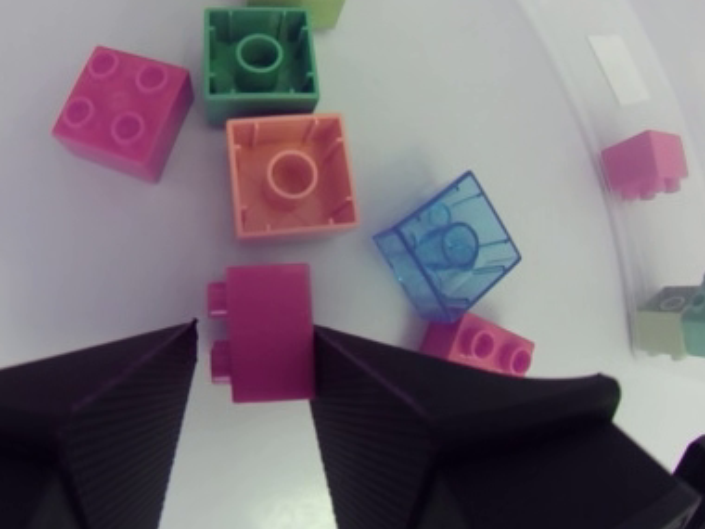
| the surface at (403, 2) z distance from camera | 14.5 cm. |
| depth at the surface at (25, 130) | 10.2 cm. |
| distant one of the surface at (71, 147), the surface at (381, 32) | The surface at (381, 32). |
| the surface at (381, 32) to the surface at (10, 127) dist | 13.9 cm. |
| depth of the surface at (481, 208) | 12.0 cm. |
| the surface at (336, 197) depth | 11.1 cm. |
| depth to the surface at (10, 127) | 10.1 cm. |
